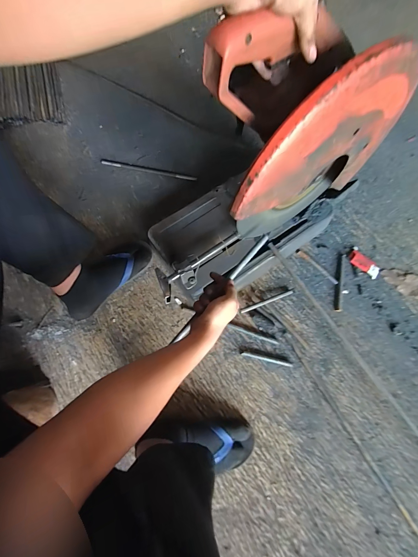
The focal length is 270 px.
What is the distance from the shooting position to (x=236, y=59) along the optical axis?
275mm

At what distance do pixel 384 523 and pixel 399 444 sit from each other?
0.504 feet

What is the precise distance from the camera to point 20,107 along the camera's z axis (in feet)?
2.920

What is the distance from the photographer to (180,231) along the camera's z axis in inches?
27.70

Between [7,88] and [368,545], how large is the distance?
154.3 centimetres

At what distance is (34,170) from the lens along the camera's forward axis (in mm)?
831

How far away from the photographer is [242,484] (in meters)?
0.579

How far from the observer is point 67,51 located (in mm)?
196

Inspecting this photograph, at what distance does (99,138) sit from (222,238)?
57.1 cm

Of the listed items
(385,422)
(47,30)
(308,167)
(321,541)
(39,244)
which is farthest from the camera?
(385,422)

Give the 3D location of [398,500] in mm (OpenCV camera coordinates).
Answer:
(394, 462, 564)

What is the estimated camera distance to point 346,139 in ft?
1.255

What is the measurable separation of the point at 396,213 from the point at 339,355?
18.13 inches

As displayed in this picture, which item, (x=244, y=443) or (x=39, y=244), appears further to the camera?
(x=244, y=443)

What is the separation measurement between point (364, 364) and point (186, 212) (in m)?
0.583

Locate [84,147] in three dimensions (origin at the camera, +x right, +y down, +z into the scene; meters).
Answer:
(-0.398, -0.417, 0.866)

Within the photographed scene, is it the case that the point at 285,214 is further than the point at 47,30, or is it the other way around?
the point at 285,214

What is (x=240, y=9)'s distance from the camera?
0.841 feet

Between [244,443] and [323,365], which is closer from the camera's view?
[244,443]

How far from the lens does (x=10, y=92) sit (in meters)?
0.881

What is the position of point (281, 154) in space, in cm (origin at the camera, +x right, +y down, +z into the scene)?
(8.6, -14.8, 32.3)

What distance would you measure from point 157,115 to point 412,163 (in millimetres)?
831

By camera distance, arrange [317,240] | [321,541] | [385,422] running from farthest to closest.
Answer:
[317,240] > [385,422] > [321,541]
